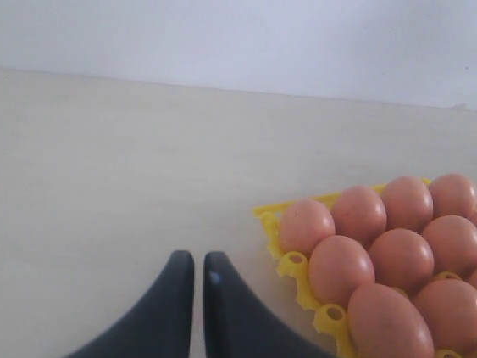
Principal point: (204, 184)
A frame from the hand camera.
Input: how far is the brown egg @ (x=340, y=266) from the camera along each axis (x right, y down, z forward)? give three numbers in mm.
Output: (89, 53, 273)
